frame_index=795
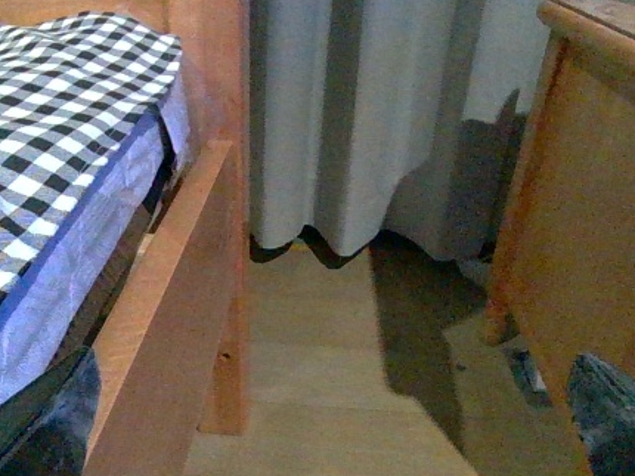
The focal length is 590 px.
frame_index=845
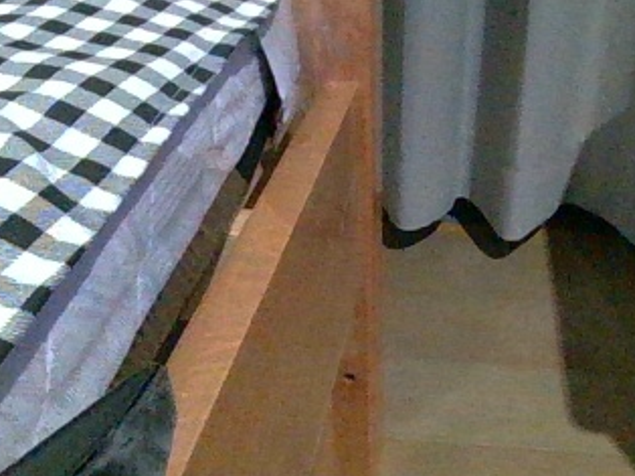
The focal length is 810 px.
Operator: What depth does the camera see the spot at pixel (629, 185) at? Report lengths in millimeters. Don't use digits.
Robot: one thousand two millimetres
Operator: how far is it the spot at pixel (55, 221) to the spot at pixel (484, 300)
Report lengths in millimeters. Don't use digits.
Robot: seven hundred ninety-three millimetres
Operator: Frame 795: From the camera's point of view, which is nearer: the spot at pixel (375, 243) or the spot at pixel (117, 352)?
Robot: the spot at pixel (117, 352)
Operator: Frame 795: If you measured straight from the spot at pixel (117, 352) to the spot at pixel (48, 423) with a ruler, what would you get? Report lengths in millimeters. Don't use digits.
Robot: one hundred ninety millimetres
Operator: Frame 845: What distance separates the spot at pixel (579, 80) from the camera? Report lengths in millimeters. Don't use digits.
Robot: nine hundred fifty-seven millimetres
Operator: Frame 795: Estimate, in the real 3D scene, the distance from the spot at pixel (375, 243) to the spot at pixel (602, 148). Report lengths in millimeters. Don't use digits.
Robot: six hundred six millimetres
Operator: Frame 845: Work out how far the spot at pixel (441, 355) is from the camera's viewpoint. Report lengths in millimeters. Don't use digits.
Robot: eight hundred ninety-three millimetres
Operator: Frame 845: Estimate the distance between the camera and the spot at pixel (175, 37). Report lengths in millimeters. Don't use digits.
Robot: three hundred forty-eight millimetres
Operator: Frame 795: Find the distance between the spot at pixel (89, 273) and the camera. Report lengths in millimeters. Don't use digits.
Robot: two hundred seventy-four millimetres
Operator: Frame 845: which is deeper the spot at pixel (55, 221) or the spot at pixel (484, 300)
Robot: the spot at pixel (484, 300)
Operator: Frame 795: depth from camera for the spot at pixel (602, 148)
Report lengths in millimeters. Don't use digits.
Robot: five hundred ninety-eight millimetres
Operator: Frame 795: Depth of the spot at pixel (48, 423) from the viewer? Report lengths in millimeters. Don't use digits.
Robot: eighty millimetres
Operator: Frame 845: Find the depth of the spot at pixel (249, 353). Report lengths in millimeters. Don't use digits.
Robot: three hundred one millimetres
